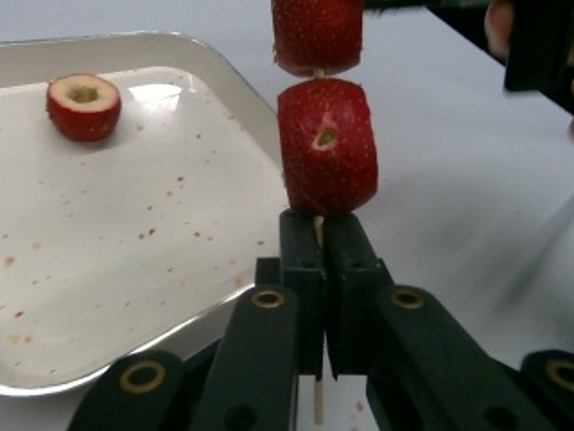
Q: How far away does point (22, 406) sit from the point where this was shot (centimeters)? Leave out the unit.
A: 11
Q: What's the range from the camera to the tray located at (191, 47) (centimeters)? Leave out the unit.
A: 21
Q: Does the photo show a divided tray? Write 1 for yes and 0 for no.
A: 0
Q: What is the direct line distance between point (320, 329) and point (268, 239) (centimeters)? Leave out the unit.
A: 9
